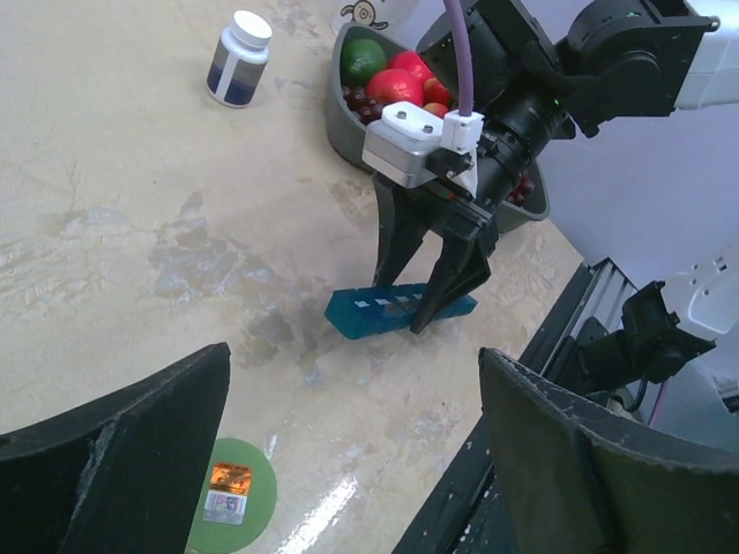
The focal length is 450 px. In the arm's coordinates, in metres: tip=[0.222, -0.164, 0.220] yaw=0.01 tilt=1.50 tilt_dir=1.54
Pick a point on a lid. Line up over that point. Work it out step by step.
Lid: pixel (247, 25)
Going straight down, the gripper lands at: (256, 443)
Offset right in the picture ≈ -0.068 m
Offset up in the picture ≈ 0.394 m
Picture right, in the arm's axes = (cos(yaw), sin(yaw)) = (cos(0.01), sin(0.01)) = (1.000, 0.010)
Picture up, in the arm's axes = (-sin(yaw), cos(yaw)) = (-0.010, 1.000)
Move = offset right × picture right + offset up × picture up = -0.068 × (1.000, 0.010) + 0.394 × (-0.010, 1.000) = (-0.072, 0.393) m
Target = tip + move = (0.222, -0.164) + (-0.072, 0.393) = (0.150, 0.229) m
Length of the move = √((-0.072)² + 0.393²) = 0.400 m
Lined up already (within 0.02 m)? 0.400 ≥ 0.02, so no
